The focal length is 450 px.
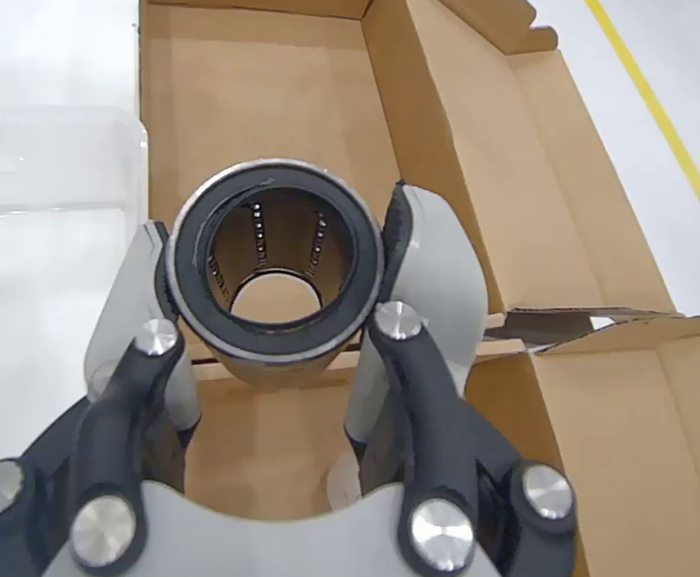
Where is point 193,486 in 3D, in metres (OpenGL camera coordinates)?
(-0.092, -0.116, -0.267)

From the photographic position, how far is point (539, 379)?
0.942ft

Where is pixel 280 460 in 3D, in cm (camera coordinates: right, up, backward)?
(-4.4, -10.6, -28.9)

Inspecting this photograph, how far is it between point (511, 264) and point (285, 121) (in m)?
0.20

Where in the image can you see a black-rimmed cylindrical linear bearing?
[275,284]

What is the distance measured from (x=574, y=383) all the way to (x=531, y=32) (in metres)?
0.39

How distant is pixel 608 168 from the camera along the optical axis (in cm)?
47.7

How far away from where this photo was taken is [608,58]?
5.629ft

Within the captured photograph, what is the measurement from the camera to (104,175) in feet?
0.86

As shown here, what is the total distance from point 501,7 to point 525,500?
0.50 m

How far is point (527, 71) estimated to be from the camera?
502 mm

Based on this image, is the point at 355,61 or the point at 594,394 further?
the point at 355,61

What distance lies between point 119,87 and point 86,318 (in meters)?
0.18

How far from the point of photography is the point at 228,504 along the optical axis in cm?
27.1

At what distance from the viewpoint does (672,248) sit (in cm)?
147.1

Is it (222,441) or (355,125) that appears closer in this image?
(222,441)

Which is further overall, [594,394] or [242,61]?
[242,61]

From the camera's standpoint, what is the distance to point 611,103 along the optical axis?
1.61 metres
